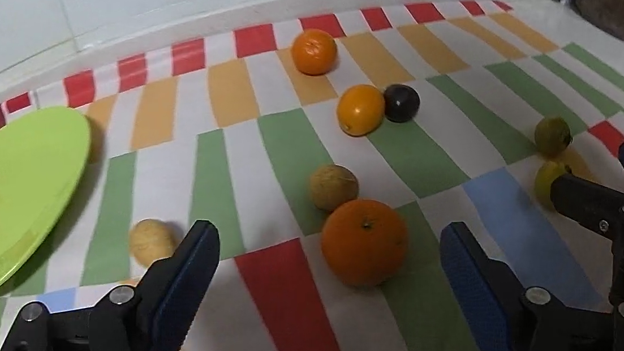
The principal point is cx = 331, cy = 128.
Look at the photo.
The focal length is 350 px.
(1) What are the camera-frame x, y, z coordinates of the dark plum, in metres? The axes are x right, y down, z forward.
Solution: 0.051, -0.022, 0.240
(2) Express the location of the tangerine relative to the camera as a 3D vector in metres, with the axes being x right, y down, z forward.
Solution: -0.013, -0.070, 0.291
